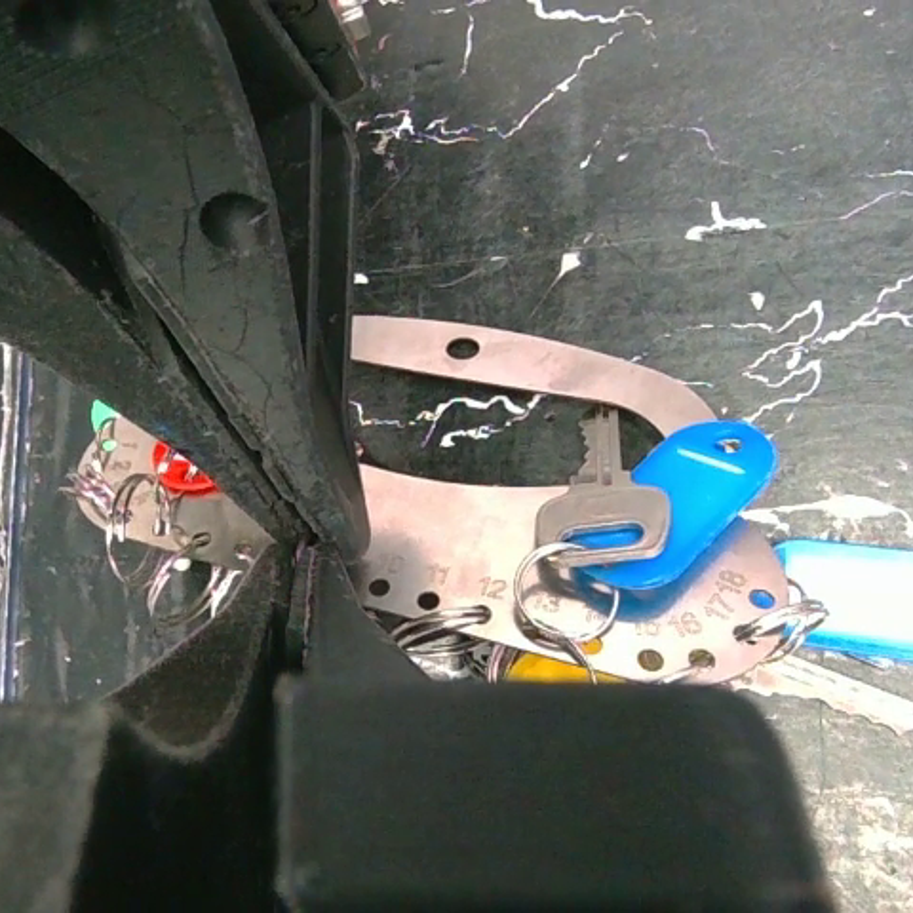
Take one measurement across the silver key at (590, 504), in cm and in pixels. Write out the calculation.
Actual span ≈ 2.1 cm
Edges: (537, 535), (631, 481)
Apparent span = sqrt((631 - 537)^2 + (535 - 481)^2) = 108 px
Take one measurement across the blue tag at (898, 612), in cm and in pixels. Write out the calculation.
Actual span ≈ 2.1 cm
Edges: (893, 659), (905, 550)
Apparent span = sqrt((905 - 893)^2 + (659 - 550)^2) = 110 px
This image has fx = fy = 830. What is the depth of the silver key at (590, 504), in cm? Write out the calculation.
Distance from the camera = focal length * actual span / apparent span = 830 * 2.1 / 108 = 16.1 cm
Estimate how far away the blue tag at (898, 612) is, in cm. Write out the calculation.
Distance from the camera = focal length * actual span / apparent span = 830 * 2.1 / 110 = 15.8 cm
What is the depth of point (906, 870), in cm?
16.0
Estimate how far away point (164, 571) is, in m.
0.235
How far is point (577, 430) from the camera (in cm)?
19.4
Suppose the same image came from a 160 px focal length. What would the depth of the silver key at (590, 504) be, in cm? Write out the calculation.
Distance from the camera = focal length * actual span / apparent span = 160 * 2.1 / 108 = 3.1 cm
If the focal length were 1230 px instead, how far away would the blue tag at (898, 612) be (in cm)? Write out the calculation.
Distance from the camera = focal length * actual span / apparent span = 1230 * 2.1 / 110 = 23.5 cm
